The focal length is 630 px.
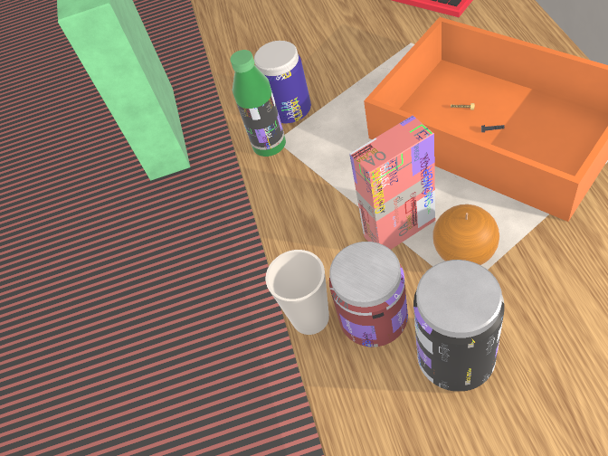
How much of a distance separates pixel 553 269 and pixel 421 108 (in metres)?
0.319

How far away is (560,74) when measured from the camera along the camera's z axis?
868 millimetres

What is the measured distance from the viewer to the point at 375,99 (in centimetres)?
87.1

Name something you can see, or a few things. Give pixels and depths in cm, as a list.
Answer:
- box (395,183): 71.0 cm
- bottle (256,105): 85.6 cm
- jar (458,324): 57.4 cm

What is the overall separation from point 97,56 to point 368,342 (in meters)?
1.383

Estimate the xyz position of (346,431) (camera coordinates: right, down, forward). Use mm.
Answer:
(46, 221, 681)

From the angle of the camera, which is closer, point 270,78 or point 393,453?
point 393,453

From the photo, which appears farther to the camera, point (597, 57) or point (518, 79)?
point (597, 57)

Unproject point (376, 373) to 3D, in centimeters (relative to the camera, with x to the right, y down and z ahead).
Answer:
(8.3, 16.5, 71.3)

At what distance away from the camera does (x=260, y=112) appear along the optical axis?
0.868 meters

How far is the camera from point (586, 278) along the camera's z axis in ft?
2.412

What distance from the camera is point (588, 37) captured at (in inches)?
48.77

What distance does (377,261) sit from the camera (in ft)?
2.194

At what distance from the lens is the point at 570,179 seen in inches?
28.66

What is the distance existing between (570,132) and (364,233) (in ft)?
1.054

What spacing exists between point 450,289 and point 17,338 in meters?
1.677

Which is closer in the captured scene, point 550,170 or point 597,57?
point 550,170

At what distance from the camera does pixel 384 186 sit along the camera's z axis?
0.702 m
